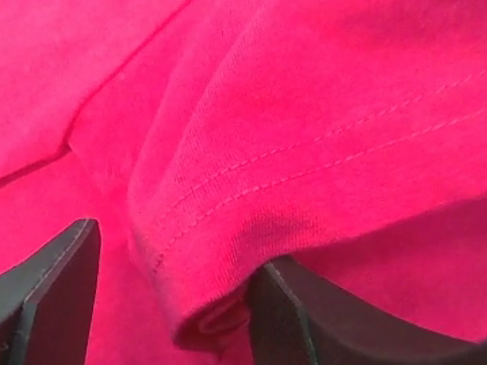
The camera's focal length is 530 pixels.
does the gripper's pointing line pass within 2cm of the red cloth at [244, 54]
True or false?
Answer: False.
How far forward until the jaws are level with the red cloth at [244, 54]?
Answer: About 0.033m.
